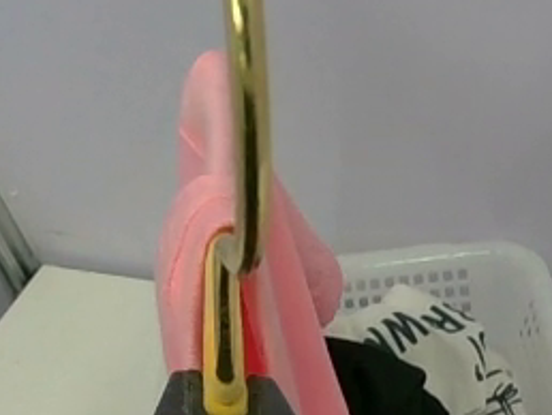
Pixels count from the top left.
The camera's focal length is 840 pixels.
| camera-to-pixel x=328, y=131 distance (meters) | 0.604 |
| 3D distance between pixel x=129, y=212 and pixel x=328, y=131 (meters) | 0.230 |
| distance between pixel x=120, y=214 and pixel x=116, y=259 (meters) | 0.068 |
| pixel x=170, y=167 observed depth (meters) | 0.691 |
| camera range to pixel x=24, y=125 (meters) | 0.726 |
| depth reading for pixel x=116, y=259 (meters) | 0.808 |
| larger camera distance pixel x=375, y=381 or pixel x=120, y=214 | pixel x=120, y=214 |
